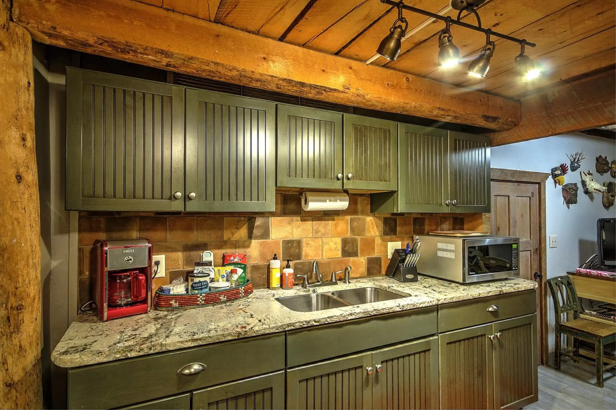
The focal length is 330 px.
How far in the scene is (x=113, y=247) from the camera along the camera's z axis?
1499mm

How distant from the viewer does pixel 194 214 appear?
6.56 feet

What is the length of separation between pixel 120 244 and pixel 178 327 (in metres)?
0.47

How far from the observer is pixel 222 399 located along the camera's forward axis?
1424 mm

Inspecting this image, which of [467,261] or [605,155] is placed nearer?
[467,261]

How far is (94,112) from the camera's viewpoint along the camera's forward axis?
1501mm

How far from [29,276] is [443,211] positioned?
8.13ft

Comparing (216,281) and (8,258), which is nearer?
(8,258)

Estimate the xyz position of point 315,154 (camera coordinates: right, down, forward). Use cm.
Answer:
(4, -31, 203)

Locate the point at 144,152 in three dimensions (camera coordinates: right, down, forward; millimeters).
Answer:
(-793, -257, 1603)

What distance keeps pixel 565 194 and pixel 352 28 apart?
342 centimetres

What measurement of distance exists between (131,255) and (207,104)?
0.85 metres

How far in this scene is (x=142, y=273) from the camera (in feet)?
5.30

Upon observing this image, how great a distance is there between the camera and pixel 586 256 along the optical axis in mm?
3914

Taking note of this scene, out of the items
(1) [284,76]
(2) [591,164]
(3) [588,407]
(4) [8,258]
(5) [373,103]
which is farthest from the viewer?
(2) [591,164]

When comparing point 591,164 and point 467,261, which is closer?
point 467,261

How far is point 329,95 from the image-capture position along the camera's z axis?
1.94m

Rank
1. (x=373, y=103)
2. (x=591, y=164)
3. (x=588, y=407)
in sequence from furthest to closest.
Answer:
(x=591, y=164) > (x=588, y=407) > (x=373, y=103)

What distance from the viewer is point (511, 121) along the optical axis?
2545mm

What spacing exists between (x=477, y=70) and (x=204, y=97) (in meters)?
1.33

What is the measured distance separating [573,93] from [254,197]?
2.24 metres

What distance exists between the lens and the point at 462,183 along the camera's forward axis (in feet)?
8.61

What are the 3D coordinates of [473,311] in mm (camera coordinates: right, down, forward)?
(1067, 686, 2123)
